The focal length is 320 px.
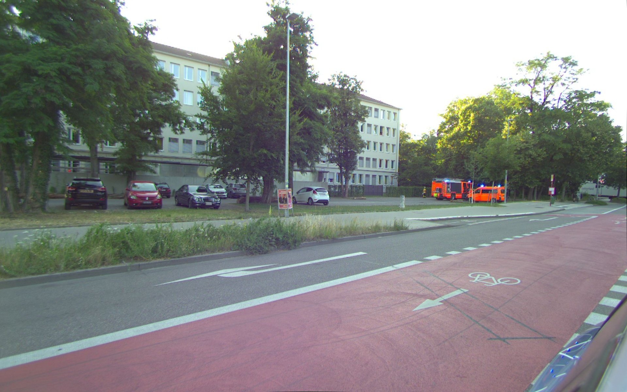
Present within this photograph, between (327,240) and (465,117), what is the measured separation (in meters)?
59.4

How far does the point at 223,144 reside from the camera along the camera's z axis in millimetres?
18006

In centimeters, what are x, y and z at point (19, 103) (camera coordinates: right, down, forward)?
(-915, -270, 1025)

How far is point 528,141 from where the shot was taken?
46145 millimetres

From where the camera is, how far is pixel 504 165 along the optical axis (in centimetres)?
2941

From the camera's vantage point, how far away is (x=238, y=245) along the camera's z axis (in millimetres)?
7984

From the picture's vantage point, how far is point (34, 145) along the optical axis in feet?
43.0

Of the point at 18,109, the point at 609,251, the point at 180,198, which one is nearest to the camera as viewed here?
the point at 609,251

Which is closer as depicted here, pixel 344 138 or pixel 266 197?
pixel 266 197

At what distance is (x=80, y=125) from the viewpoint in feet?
50.0

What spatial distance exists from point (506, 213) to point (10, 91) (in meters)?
25.8

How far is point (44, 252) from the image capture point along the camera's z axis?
5.98m

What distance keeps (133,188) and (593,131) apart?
5465 cm

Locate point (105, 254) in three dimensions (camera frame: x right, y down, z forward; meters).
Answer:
(-3.99, 1.18, 6.35)

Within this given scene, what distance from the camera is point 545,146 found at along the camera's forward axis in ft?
146

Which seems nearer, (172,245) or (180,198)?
(172,245)

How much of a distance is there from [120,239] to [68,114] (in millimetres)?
9803

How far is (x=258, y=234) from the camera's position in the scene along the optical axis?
26.7 ft

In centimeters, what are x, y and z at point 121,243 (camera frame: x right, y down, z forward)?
(-383, 101, 661)

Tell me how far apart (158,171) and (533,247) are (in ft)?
111

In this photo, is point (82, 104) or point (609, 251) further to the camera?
point (82, 104)

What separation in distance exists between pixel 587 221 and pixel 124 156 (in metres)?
33.4

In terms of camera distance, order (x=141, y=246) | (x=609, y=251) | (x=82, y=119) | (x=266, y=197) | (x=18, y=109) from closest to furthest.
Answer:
(x=141, y=246), (x=609, y=251), (x=18, y=109), (x=82, y=119), (x=266, y=197)
